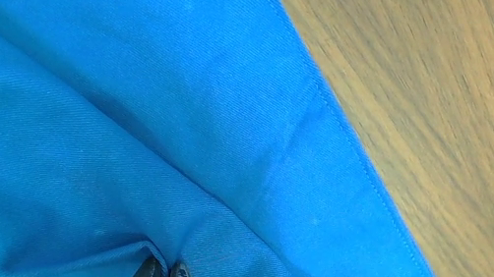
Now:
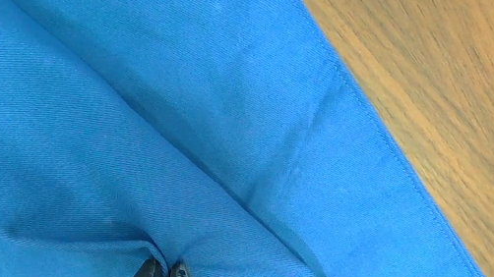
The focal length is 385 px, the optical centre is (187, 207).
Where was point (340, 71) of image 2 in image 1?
[322, 90]
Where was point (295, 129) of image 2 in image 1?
[269, 151]
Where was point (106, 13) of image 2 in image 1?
[58, 2]
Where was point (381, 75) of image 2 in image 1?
[365, 97]
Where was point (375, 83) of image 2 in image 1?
[358, 106]
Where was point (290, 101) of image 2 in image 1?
[265, 120]
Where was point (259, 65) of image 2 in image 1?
[232, 77]
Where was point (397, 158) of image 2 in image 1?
[376, 190]
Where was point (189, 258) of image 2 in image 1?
moved
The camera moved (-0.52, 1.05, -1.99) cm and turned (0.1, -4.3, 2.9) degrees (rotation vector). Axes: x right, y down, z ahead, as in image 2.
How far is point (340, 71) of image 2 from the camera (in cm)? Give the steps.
Same point in image 1: (322, 90)
Lens distortion: small
With the camera's turn undone = (322, 90) rotated by (-0.1, 4.3, -2.9) degrees = (349, 80)
Parallax in x = 349 - 340 = 9 px, too small to triangulate
Depth by eye ≈ 15.4 cm
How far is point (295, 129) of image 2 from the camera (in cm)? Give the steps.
Same point in image 1: (269, 151)
Lens distortion: small
With the camera's turn undone = (269, 151) rotated by (-0.1, 4.3, -2.9) degrees = (297, 146)
Parallax in y = 146 - 129 = 17 px
Pixels from centre = 146 - 207 = -61 px
Depth = (focal length × move down - pixels from centre × move ahead) / parallax = (385 × 1.05 - (-61) × (-1.99)) / 17 = (404.25 - 121.39) / 17 = 282.86 / 17 = 16.6 cm
